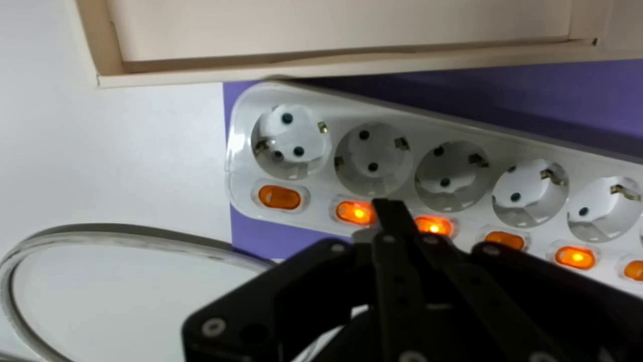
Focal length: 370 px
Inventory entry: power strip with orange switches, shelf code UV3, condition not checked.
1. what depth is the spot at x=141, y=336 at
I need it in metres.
0.275 m.
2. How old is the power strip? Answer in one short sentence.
The photo can't show how old the power strip is.
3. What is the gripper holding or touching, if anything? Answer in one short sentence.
The gripper doesn't visibly hold anything; its tip is over the power strip near a lit switch, but I can't tell if it's touching.
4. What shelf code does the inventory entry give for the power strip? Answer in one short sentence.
The shelf code given is UV3.
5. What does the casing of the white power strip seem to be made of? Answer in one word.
Plastic
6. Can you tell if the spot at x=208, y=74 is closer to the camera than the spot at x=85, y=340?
Yep.
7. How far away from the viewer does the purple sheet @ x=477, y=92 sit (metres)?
0.211 m.
